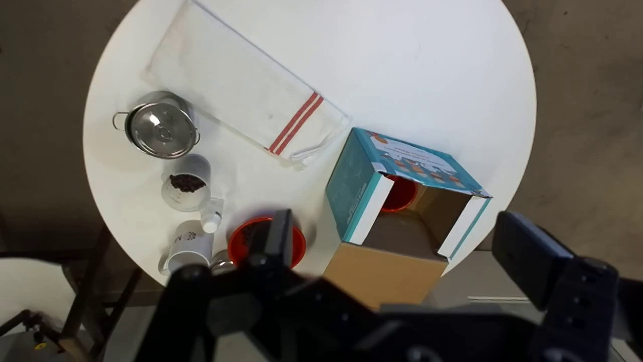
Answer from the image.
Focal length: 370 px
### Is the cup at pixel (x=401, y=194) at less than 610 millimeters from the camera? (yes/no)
no

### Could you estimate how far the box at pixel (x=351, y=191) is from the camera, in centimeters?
66.6 centimeters

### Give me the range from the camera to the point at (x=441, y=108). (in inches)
28.8 inches

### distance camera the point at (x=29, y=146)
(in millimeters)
1431 millimeters

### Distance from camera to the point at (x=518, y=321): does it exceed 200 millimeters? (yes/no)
no

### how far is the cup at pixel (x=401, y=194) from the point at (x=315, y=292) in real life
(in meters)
0.705 meters

